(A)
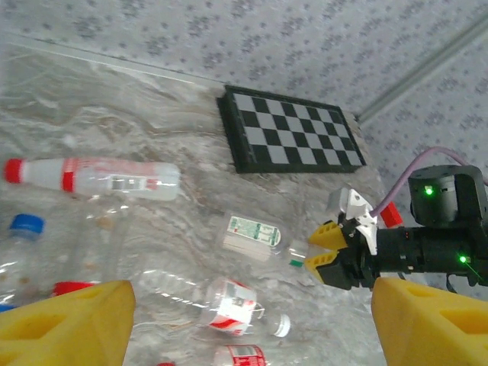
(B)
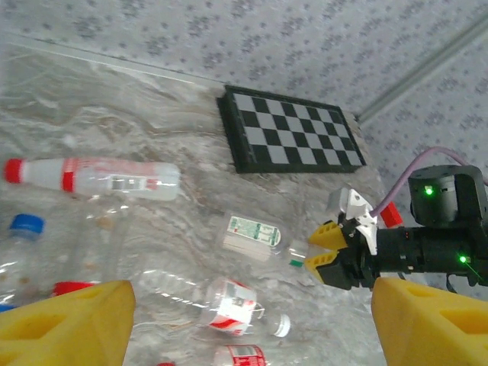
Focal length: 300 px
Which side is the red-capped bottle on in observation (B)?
left
